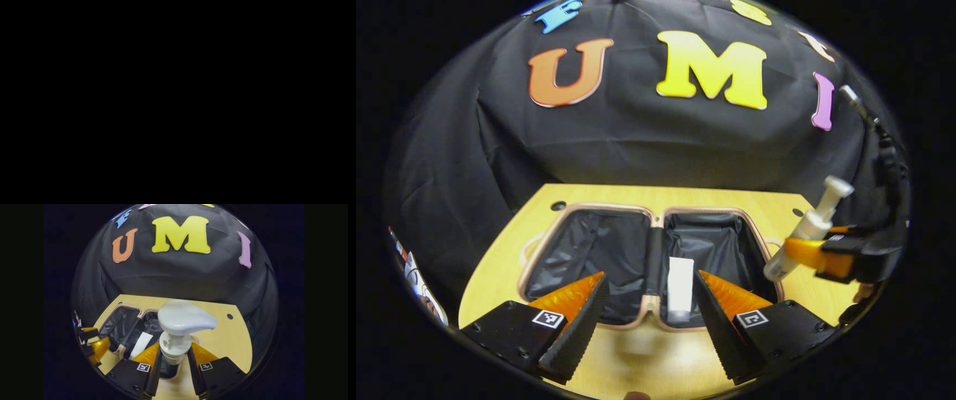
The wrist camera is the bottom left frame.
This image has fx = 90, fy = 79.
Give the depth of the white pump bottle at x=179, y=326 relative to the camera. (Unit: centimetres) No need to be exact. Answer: Roughly 7 cm from the viewpoint.
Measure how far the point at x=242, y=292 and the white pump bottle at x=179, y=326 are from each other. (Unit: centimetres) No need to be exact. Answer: Roughly 76 cm.
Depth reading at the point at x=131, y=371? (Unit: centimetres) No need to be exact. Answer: That's 6 cm.
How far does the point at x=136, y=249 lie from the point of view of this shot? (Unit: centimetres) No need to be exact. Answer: It's 38 cm away.
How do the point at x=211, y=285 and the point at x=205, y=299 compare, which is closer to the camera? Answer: I'd say the point at x=211, y=285.
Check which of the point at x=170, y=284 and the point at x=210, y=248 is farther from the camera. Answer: The point at x=170, y=284 is the more distant one.
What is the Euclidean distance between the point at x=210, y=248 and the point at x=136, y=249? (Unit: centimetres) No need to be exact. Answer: 44 cm or so.
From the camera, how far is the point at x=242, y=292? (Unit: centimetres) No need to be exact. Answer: The depth is 56 cm.
